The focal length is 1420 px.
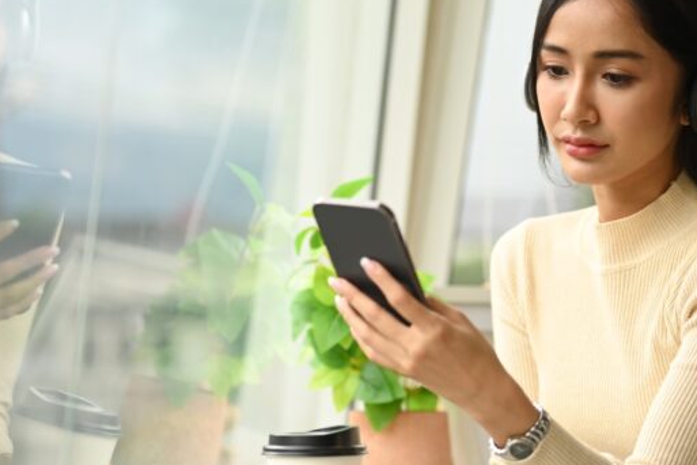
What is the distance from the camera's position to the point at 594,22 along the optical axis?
177 centimetres

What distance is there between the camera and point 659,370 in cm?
174

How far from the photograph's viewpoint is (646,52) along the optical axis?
1764 mm

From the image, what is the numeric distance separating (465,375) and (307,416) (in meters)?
1.09

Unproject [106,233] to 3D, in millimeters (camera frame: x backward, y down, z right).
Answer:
(-1292, 1, -221)

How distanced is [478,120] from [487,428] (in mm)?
1712

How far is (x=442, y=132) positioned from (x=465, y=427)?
2.83 feet

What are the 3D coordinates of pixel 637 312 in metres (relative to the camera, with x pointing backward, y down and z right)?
(-1.79, 0.10, 0.37)

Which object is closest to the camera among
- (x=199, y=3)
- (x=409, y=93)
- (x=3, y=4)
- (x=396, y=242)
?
(x=3, y=4)

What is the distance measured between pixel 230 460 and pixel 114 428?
0.59m

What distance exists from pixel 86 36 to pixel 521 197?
1.98m

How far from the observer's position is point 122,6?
51.4 inches

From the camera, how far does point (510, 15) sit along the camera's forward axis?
308 cm

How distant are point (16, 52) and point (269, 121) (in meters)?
1.10

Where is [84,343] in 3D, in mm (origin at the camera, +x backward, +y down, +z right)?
(-1235, 97, -231)

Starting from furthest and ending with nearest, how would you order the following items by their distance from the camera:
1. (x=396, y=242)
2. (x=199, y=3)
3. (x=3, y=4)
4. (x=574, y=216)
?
(x=574, y=216), (x=199, y=3), (x=396, y=242), (x=3, y=4)

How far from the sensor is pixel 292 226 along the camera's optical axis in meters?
2.21

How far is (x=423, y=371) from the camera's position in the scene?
4.57 ft

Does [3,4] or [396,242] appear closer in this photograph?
[3,4]

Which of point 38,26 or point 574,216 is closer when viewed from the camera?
point 38,26

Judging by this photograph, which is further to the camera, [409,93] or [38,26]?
[409,93]

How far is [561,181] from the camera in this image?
9.78 feet

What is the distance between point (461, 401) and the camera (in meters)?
1.40
